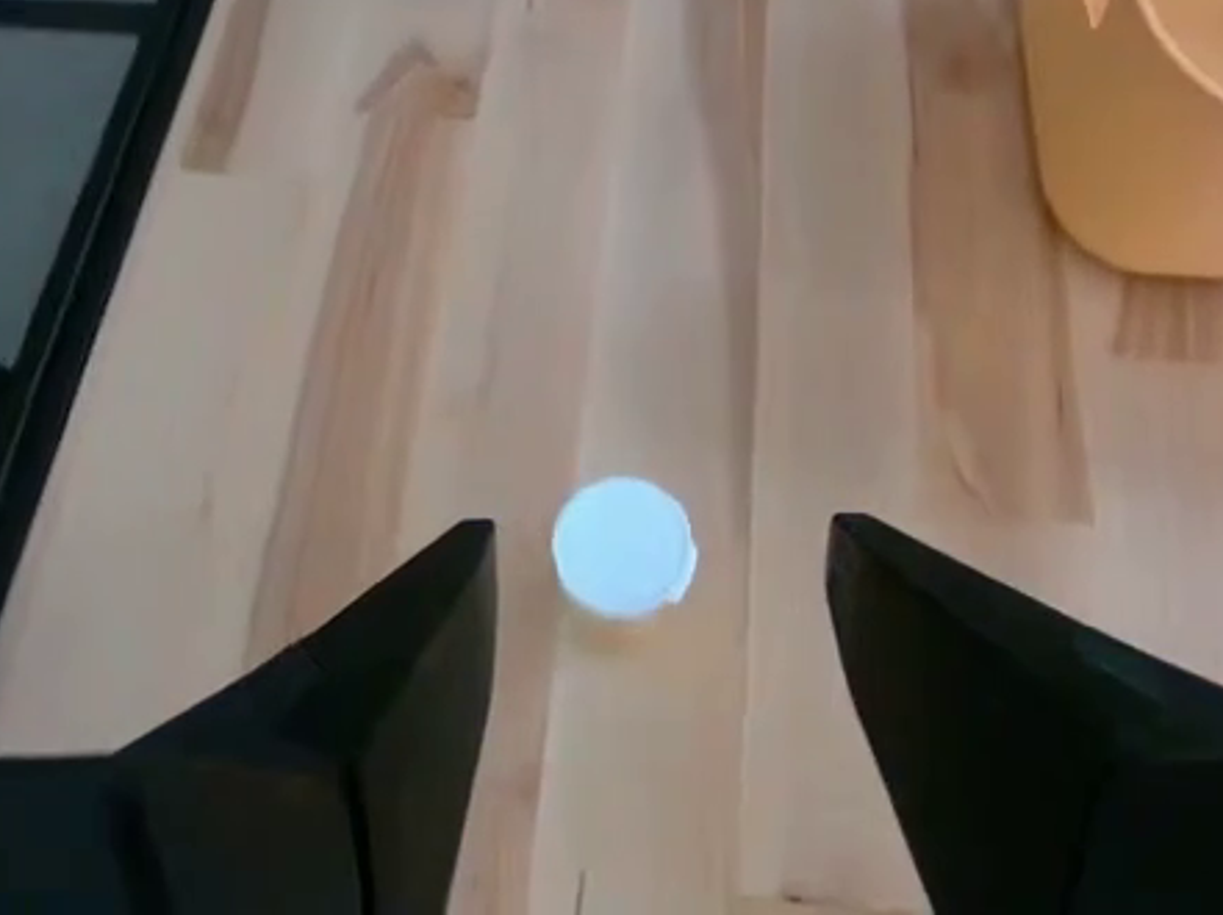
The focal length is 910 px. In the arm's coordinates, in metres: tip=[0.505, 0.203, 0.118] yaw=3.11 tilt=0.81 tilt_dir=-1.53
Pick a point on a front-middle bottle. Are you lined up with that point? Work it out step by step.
Front-middle bottle: at (622, 547)
Spot straight below the gripper: (681, 701)
Offset right in the picture ≈ -0.011 m
Offset up in the picture ≈ 0.019 m
Picture right, in the arm's axes = (cos(yaw), sin(yaw)) = (cos(3.11), sin(3.11)) = (-1.000, 0.032)
Picture up, in the arm's axes = (-sin(yaw), cos(yaw)) = (-0.032, -1.000)
Move = offset right · picture right + offset up · picture up = -0.011 · (-1.000, 0.032) + 0.019 · (-0.032, -1.000) = (0.010, -0.019) m
New position = tip + move = (0.505, 0.203) + (0.010, -0.019) = (0.515, 0.184) m
Distance to move = √(0.010² + (-0.019)²) = 0.021 m
Lined up (within 0.02 m)? 0.021 ≥ 0.02, so no
